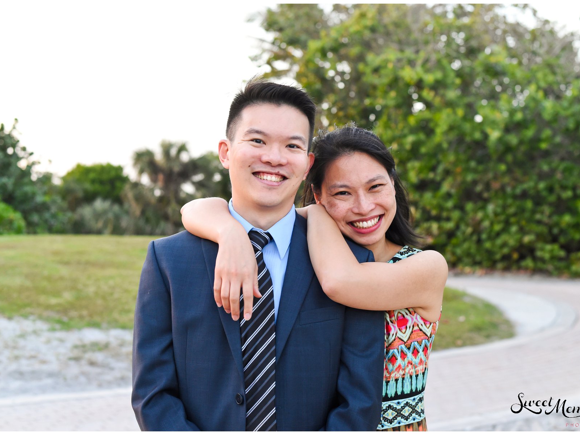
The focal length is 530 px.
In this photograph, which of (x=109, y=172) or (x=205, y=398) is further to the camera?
(x=109, y=172)

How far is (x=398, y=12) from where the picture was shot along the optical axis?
1255 centimetres

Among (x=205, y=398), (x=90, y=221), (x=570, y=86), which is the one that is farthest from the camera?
(x=90, y=221)

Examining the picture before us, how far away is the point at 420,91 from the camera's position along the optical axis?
11481mm

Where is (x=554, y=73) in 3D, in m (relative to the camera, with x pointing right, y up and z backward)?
(5.66, 3.09, -11.32)

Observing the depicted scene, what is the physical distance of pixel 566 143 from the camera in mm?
10570

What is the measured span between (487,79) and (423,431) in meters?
10.5

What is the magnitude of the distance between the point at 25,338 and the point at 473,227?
9114mm

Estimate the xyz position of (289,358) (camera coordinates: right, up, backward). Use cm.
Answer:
(0, -45, -172)

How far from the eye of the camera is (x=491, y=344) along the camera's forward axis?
21.7 ft

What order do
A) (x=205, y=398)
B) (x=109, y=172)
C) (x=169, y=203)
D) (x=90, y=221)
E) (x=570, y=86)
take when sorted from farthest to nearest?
(x=109, y=172), (x=169, y=203), (x=90, y=221), (x=570, y=86), (x=205, y=398)

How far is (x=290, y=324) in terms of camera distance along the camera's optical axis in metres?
1.72

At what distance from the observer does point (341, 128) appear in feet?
7.16

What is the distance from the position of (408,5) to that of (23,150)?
37.9 ft

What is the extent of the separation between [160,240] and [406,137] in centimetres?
1026

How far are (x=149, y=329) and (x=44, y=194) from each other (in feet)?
56.9

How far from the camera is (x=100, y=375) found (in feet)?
18.7

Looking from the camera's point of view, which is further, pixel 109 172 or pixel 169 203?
pixel 109 172

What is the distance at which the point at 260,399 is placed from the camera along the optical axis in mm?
1696

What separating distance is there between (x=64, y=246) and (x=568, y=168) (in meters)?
10.1

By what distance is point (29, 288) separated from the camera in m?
7.77

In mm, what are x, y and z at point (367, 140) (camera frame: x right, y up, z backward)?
(296, 291, -2028)

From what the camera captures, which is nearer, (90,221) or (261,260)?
(261,260)
